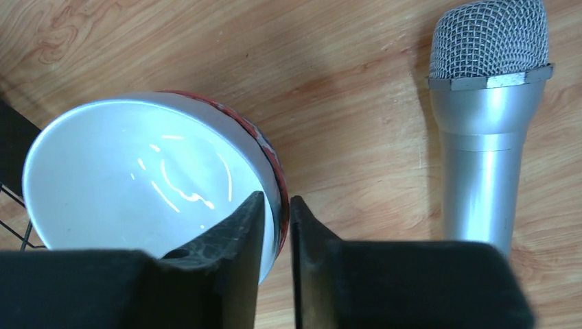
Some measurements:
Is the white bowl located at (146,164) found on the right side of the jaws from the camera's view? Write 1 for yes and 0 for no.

0

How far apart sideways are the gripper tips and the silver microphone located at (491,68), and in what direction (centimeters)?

8.8 centimetres to the right.

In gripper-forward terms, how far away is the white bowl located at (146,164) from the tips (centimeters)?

2.3 centimetres.

